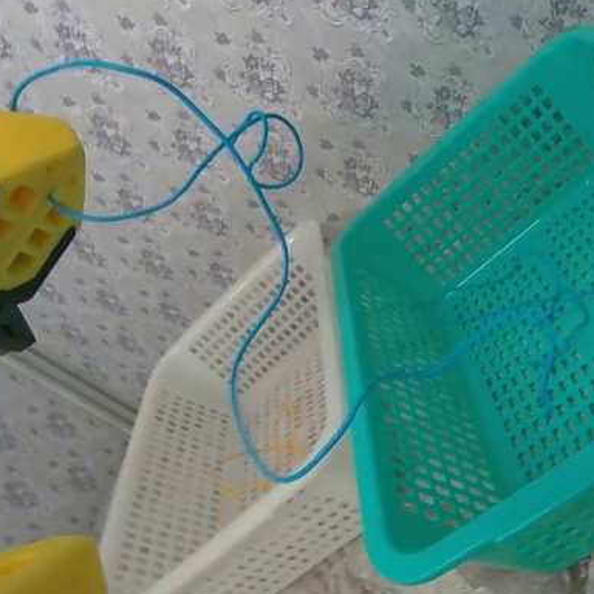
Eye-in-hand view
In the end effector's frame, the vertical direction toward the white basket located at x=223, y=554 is down.
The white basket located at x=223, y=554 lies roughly 31 centimeters from the fingertips.
